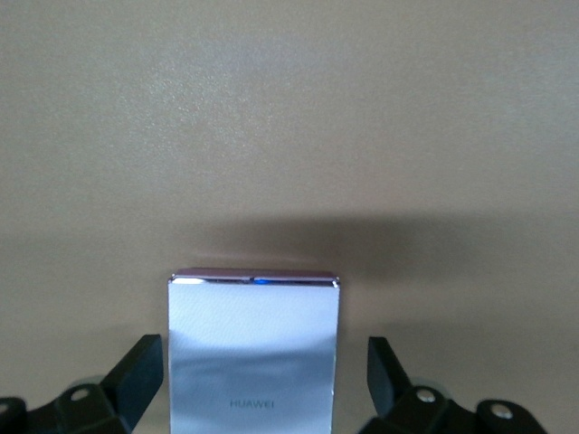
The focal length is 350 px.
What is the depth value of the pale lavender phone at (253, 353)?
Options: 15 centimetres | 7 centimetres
15 centimetres
